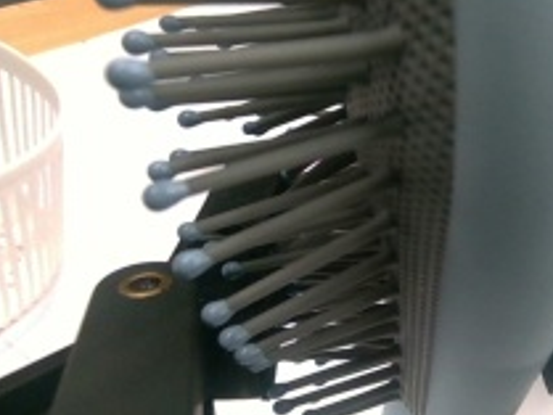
[request] Depth comparison between the spot at (93, 125) and the spot at (93, 268): which is farther?
A) the spot at (93, 125)
B) the spot at (93, 268)
[reply] A)
[request] Depth comparison between the spot at (149, 220) and the spot at (41, 112): which is farther?
A) the spot at (149, 220)
B) the spot at (41, 112)
[reply] A)
[request] What is the Euclidean distance between the spot at (93, 125) and the spot at (46, 107)?
A) 23.6 centimetres
B) 12.8 centimetres
[reply] B)
[request] Compute the depth of the spot at (51, 83) in camera coordinates.
A) 106.0 centimetres
B) 26.5 centimetres
C) 53.0 centimetres
[reply] B)
